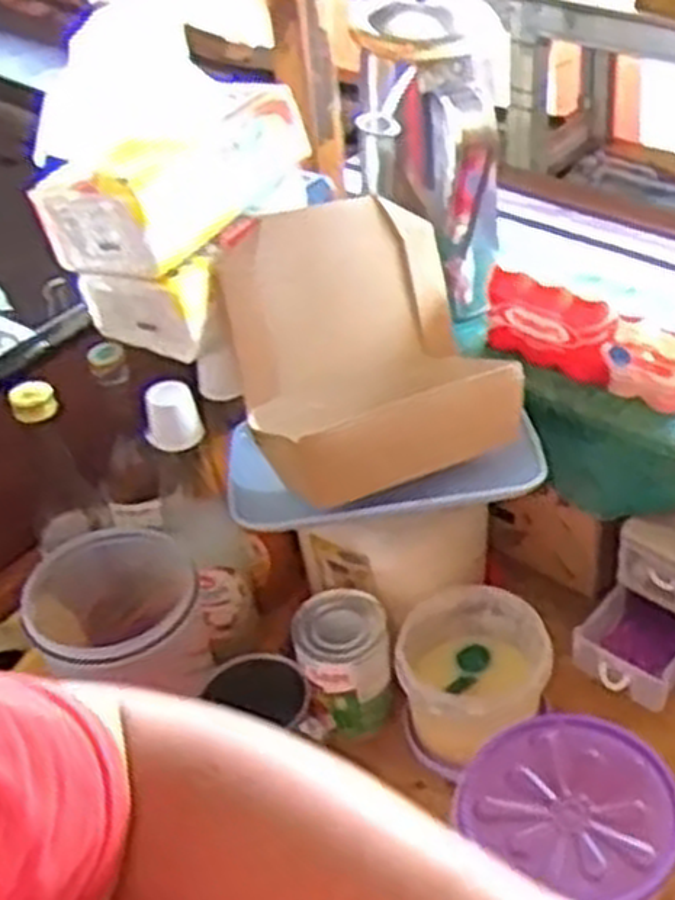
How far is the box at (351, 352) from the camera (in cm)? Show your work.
Opposite edges: (317, 206), (415, 480)
Real span ≈ 22.0 cm
Span in the image = √((415 - 317)² + (480 - 206)²) = 291 px
Focal length ≈ 1150 px
Distance from the camera = focal length · real span / span in the image = 1150 · 22.0 / 291 = 86.9 cm
